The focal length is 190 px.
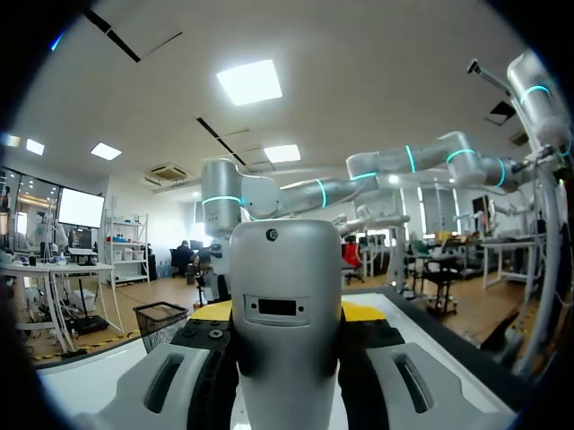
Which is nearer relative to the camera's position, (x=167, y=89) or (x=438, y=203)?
(x=167, y=89)

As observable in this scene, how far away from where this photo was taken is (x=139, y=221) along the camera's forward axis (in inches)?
148.41

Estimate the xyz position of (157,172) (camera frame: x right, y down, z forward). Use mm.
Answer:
(-3032, -1111, 3424)

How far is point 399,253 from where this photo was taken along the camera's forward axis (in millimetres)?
1970

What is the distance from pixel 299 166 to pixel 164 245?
4.249 meters

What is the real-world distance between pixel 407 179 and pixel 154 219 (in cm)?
679.4

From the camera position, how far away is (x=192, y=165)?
346.4 centimetres

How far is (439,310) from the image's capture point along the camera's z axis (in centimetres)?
154.2

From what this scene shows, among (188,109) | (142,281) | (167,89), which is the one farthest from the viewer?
(142,281)

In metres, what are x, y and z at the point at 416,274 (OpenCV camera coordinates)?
(1.744, 0.742, 2.155)

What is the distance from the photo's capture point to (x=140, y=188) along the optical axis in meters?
3.831

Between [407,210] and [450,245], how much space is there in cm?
273.5

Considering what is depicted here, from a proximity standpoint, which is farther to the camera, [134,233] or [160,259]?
[160,259]

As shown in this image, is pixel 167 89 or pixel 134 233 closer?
pixel 167 89

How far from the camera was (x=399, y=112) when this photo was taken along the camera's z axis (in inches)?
79.72

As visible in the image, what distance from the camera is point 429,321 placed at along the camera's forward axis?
0.320 m

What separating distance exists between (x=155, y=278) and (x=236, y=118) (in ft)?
14.380

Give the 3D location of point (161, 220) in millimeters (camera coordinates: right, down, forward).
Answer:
(-3689, -16, 4519)

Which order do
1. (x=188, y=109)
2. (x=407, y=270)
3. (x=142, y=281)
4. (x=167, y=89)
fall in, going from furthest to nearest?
(x=142, y=281), (x=407, y=270), (x=188, y=109), (x=167, y=89)

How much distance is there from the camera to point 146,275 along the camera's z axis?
3.617 m

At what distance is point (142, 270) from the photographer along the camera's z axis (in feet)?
11.942

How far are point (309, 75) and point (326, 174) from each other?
279.2 cm

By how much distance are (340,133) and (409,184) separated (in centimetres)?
272.8
